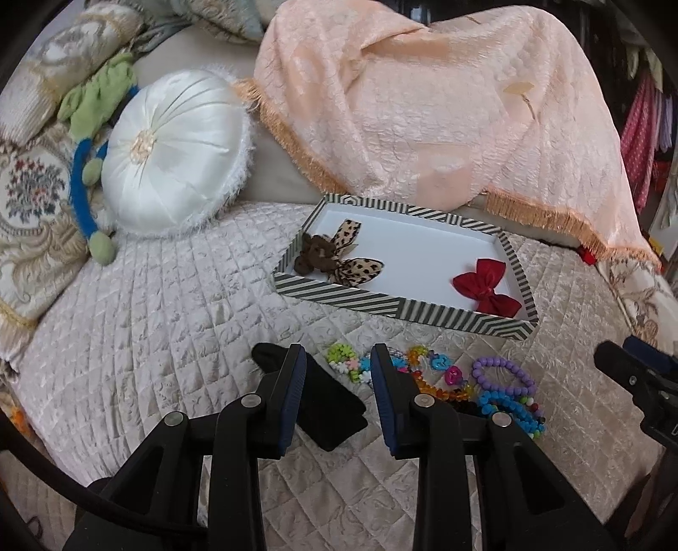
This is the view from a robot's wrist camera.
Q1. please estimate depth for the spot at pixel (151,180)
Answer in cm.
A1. I'd say 35.3cm.

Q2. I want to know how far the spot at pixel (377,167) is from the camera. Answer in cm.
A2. It's 44.9cm away.

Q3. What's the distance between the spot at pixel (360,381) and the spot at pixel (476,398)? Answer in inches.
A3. I'd say 4.8in.

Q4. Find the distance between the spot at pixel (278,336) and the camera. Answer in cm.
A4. Somewhere near 27.5cm.

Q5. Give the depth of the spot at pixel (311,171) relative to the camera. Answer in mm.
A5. Depth: 487mm.

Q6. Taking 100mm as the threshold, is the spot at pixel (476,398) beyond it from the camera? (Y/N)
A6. Y

